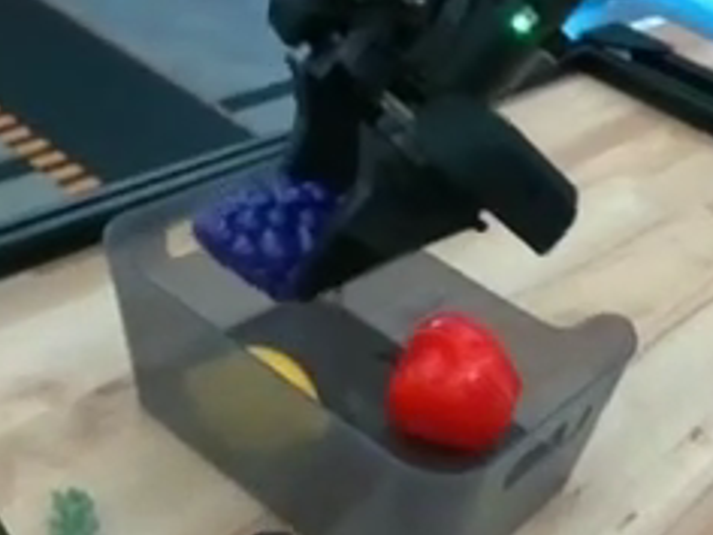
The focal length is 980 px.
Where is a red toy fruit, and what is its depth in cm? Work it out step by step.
Pixel: (451, 385)
Edge pixels: (436, 445), (476, 325)
Size in pixels = sqrt((476 - 436)^2 + (445 - 325)^2) = 126 px
True size ≈ 5.5 cm
Distance = focal length * true size / size in pixels = 980 * 5.5 / 126 = 42.8 cm
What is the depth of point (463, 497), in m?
0.344
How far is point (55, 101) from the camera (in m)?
2.501
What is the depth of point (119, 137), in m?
2.412
